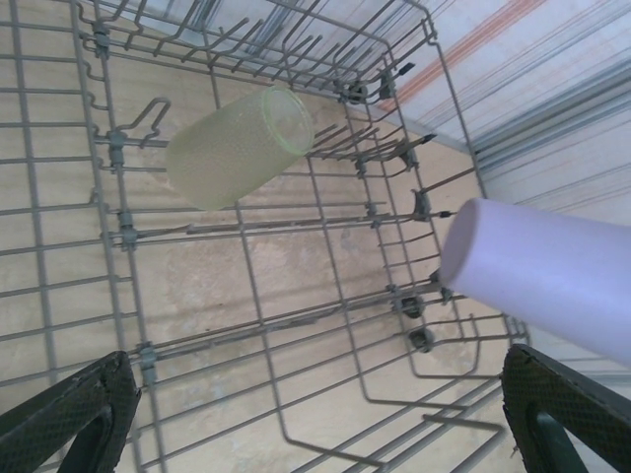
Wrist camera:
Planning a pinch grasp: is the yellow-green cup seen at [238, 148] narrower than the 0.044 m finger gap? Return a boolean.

False

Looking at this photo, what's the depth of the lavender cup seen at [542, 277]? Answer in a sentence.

The distance from the camera to the lavender cup seen at [542, 277] is 0.209 m.

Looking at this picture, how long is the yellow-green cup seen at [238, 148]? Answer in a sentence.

The longest measurement of the yellow-green cup seen at [238, 148] is around 0.132 m.

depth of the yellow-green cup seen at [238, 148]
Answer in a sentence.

The yellow-green cup seen at [238, 148] lies at roughly 0.295 m from the camera.

